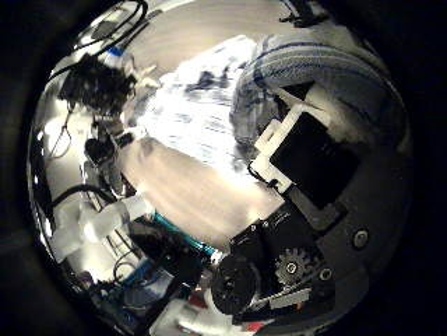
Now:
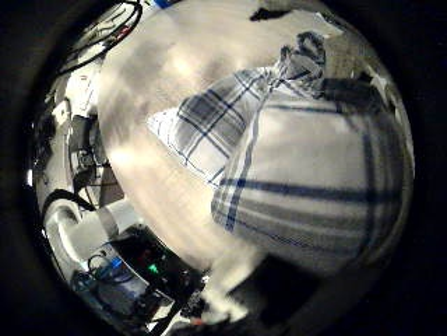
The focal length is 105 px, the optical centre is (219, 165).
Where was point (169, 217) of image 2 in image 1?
[152, 181]
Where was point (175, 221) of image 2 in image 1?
[155, 182]
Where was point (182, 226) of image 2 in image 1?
[158, 183]
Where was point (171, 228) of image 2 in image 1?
[155, 190]
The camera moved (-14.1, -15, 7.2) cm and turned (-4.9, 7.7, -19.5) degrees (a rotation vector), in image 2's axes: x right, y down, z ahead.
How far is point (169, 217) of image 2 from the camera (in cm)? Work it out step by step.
In image 1: (152, 181)
Lens distortion: too large to triangulate
Depth by eye ≈ 17.8 cm
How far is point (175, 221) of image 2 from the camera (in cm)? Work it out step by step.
In image 1: (155, 182)
Lens distortion: too large to triangulate
Depth by eye ≈ 17.6 cm
